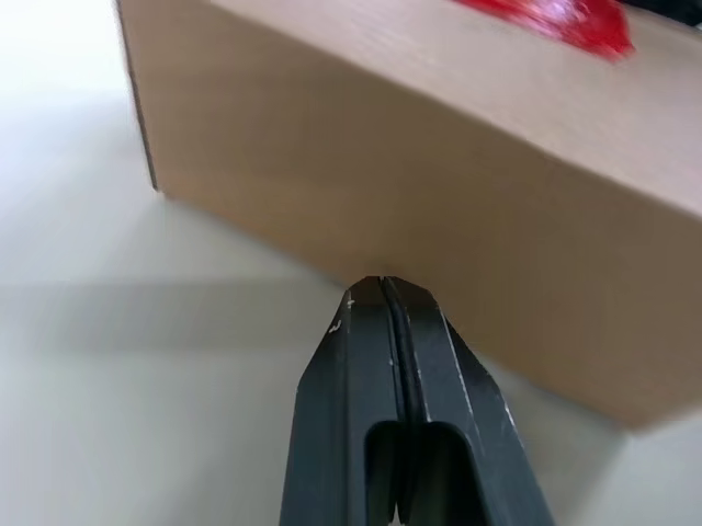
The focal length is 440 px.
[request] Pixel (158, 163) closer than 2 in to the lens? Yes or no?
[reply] no
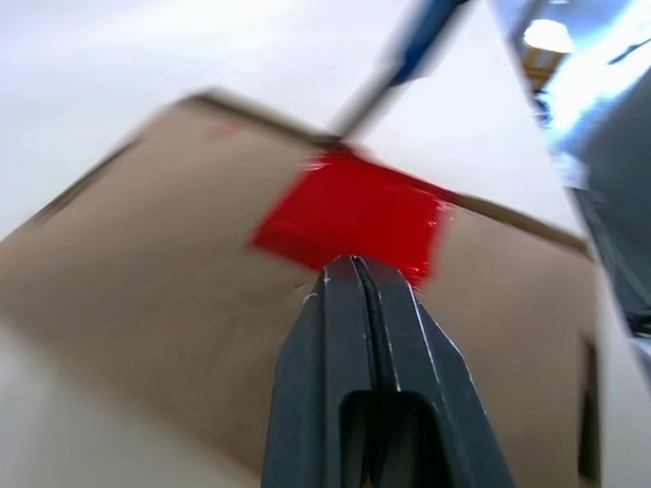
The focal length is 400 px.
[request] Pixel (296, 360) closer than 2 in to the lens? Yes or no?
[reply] no
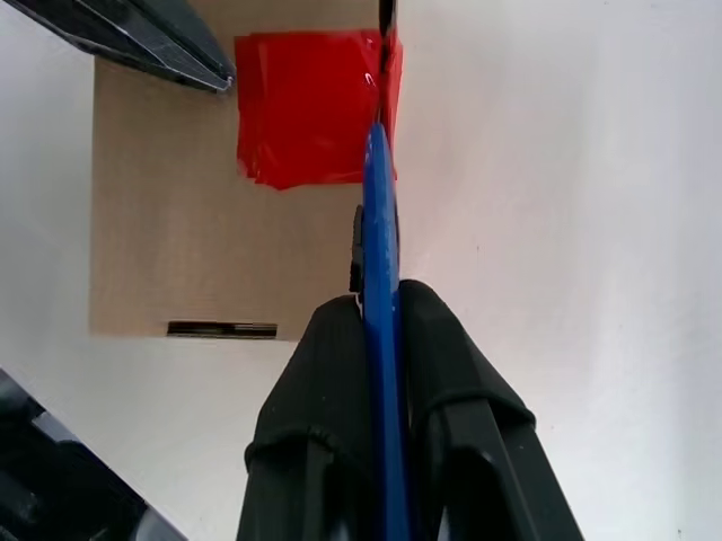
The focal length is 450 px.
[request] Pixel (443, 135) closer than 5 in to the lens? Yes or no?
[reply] no
